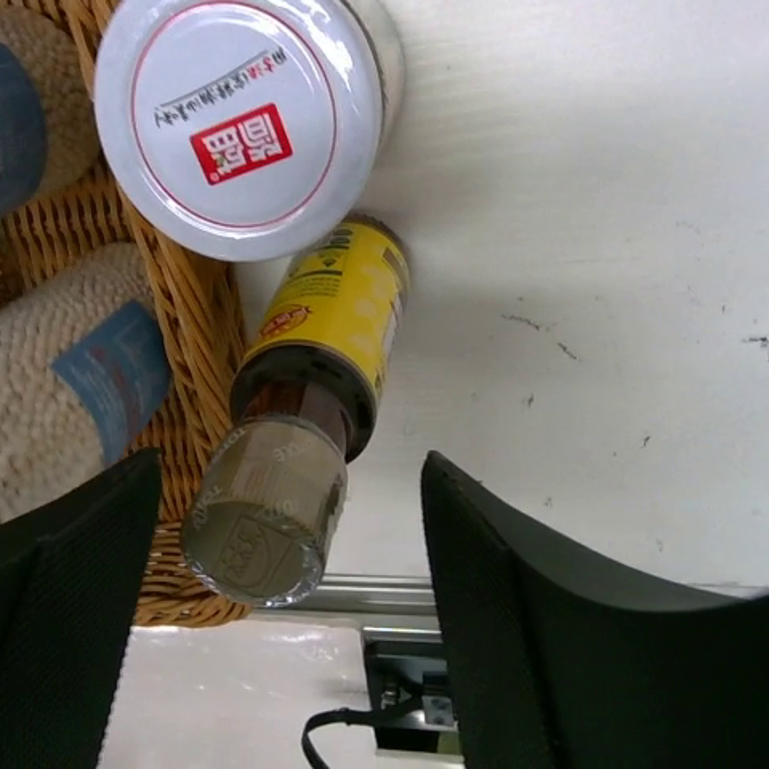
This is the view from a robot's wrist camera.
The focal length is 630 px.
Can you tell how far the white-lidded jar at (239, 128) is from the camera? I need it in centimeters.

around 13 centimeters

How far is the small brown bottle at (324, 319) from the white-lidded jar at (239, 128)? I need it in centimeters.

around 5 centimeters

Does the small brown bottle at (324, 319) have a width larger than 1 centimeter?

yes

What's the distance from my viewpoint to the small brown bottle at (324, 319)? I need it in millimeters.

around 161 millimeters

